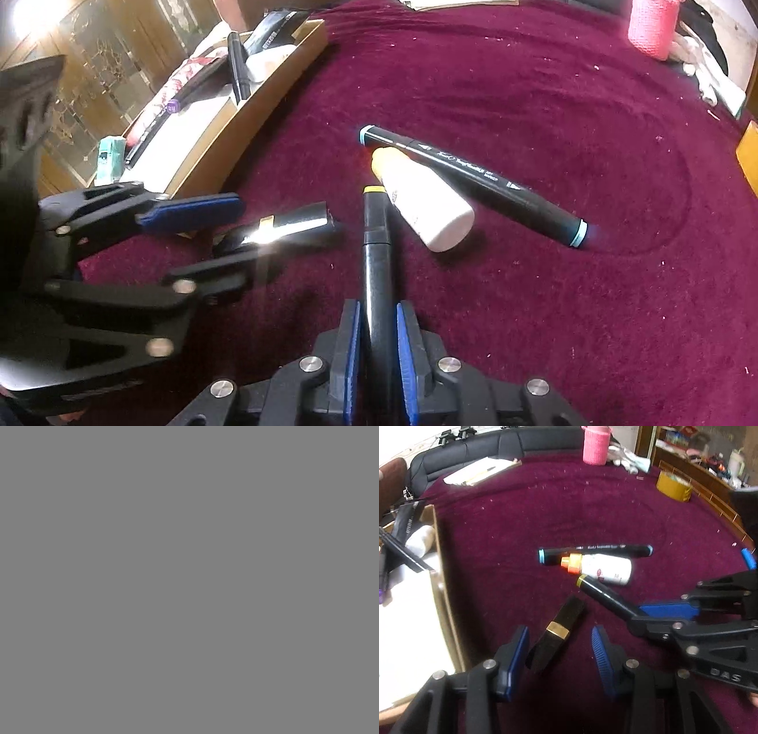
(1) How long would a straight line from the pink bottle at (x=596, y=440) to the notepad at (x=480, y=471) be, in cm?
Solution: ~35.9 centimetres
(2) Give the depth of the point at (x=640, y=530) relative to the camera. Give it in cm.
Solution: Close to 26.0 centimetres.
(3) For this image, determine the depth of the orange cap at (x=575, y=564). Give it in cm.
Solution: I'd estimate 17.7 centimetres.
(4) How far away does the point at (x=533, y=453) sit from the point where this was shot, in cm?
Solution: Roughly 110.7 centimetres.
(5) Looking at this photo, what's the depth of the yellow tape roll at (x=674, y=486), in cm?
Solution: 37.1 centimetres or so.
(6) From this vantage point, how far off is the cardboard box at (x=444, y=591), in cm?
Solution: Maybe 12.1 centimetres.
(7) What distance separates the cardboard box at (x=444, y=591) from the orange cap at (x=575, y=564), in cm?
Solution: Just about 12.6 centimetres.
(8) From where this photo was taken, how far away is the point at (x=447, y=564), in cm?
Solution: 18.6 centimetres.
